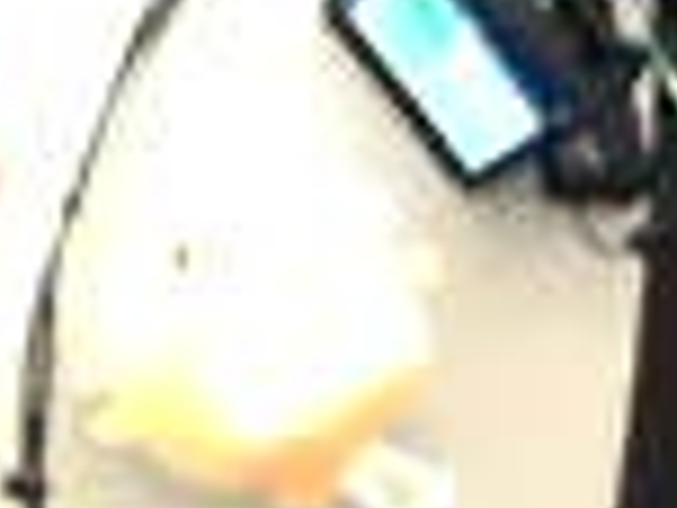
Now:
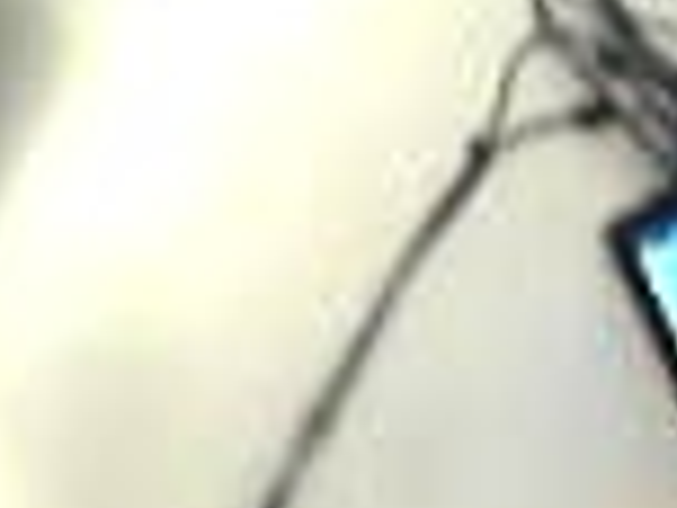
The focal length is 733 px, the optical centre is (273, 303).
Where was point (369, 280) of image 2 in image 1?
[82, 74]
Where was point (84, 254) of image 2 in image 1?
out of view
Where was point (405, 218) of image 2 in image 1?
[114, 19]
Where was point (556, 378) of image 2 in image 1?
[290, 147]
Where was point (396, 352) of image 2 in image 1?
[117, 137]
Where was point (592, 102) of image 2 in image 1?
out of view
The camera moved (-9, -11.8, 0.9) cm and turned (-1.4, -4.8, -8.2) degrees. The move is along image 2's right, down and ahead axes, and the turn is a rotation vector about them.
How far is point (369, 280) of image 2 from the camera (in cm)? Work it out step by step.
Same point in image 1: (82, 74)
Lens distortion: too large to triangulate
Depth: about 32.9 cm
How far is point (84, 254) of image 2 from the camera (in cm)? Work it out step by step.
Same point in image 1: out of view, so can't triangulate
Depth: about 31.4 cm
